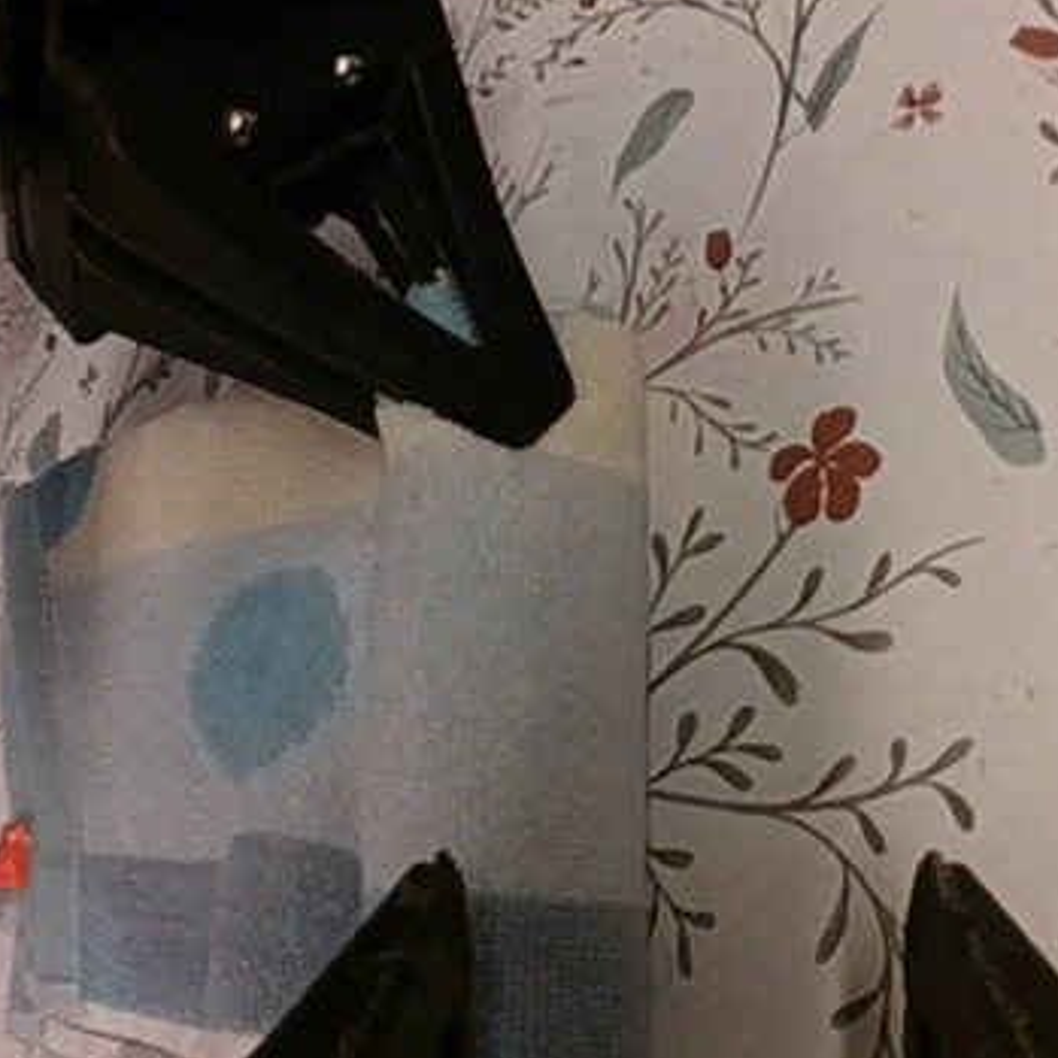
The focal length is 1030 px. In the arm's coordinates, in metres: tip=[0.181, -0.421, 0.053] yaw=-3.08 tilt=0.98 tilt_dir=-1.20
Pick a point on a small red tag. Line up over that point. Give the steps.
Small red tag: pixel (10, 871)
Going straight down, the gripper lands at: (831, 896)
Offset right in the picture: about -0.200 m
Offset up in the picture: about -0.013 m (as if seen from straight overhead; perspective puts the point's pixel above the landing spot)
Picture right, in the arm's axes = (cos(yaw), sin(yaw)) = (cos(-3.08), sin(-3.08)) = (-0.998, -0.062)
Picture up, in the arm's axes = (-sin(yaw), cos(yaw)) = (0.062, -0.998)
Move = offset right * picture right + offset up * picture up = -0.200 * (-0.998, -0.062) + (-0.013) * (0.062, -0.998) = (0.199, 0.025) m
New position = tip + move = (0.181, -0.421) + (0.199, 0.025) = (0.380, -0.396) m
Distance to move = sqrt(0.199^2 + 0.025^2) = 0.201 m
Lined up to begin with (within 0.02 m)? 0.201 >= 0.02, so no
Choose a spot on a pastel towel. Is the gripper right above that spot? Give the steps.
Pastel towel: pixel (313, 659)
Going straight down, the gripper lands at: (831, 896)
Offset right in the picture: about -0.081 m
Offset up in the picture: about 0.036 m
Picture right, in the arm's axes = (cos(yaw), sin(yaw)) = (cos(-3.08), sin(-3.08)) = (-0.998, -0.062)
Picture up, in the arm's axes = (-sin(yaw), cos(yaw)) = (0.062, -0.998)
Move = offset right * picture right + offset up * picture up = -0.081 * (-0.998, -0.062) + 0.036 * (0.062, -0.998) = (0.083, -0.031) m
New position = tip + move = (0.181, -0.421) + (0.083, -0.031) = (0.264, -0.452) m
Distance to move = sqrt(0.083^2 + (-0.031)^2) = 0.089 m
Lined up (within 0.02 m)? 0.089 >= 0.02, so no
